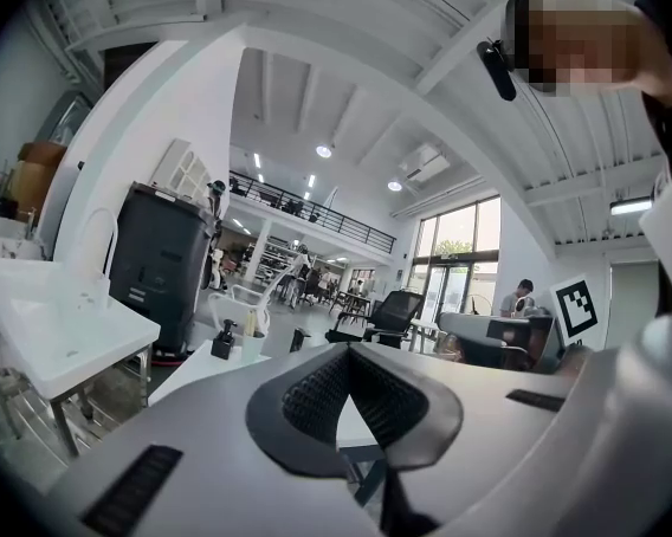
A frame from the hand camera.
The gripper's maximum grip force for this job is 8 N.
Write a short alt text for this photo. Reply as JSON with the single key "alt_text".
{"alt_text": "Wide-angle view from a gripper camera of a bright, white workspace with a sink, a black office chair, tall windows and an upper level with a railing."}

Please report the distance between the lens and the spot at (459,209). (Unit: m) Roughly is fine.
4.6 metres

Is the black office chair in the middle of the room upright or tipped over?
The black office chair is upright.

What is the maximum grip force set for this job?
The maximum grip force for this job is 8 N.

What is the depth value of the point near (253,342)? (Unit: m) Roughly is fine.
0.6 metres

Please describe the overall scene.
This is a fisheye view of a bright, high-ceilinged indoor workspace with white walls, tall windows and a railed upper level. A white sink and a large dark container are on the left, with a black office chair near the middle. On the right, a person sits at a desk near a black-and-white square marker, and another person with a blurred face is close to the camera at the top.

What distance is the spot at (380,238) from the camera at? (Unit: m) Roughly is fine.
6.7 metres

